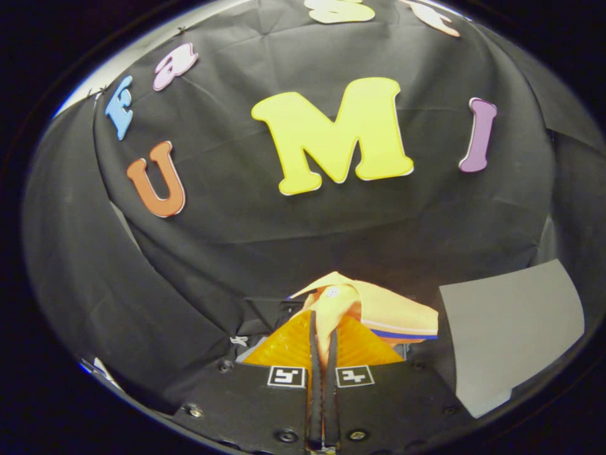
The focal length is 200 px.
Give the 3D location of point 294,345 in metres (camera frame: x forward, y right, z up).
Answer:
(0.090, -0.006, -0.071)

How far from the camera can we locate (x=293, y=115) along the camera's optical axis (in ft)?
1.37

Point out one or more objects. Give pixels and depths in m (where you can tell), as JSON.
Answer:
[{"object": "black cloth wall", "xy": [307, 234], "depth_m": 0.634}, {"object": "grey panel", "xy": [509, 328]}, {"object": "yellow garment", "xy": [371, 306]}]

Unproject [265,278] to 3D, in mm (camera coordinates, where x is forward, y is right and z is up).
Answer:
(802, -157, -237)

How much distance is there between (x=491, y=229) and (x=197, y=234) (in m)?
1.13

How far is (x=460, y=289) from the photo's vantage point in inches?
10.73

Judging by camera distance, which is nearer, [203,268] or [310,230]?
[310,230]

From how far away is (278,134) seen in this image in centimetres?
45.3

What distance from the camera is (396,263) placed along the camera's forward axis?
67.2cm

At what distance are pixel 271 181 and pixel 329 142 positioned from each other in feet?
0.65

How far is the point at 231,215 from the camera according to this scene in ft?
2.08

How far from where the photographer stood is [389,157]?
0.44m

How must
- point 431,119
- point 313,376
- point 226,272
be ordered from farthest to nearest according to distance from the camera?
1. point 226,272
2. point 431,119
3. point 313,376

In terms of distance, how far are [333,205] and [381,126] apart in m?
0.28

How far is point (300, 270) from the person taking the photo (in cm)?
74.0

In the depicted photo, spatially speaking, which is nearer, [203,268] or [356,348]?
[356,348]

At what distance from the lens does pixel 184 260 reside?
2.597ft

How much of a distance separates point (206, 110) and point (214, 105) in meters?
0.03
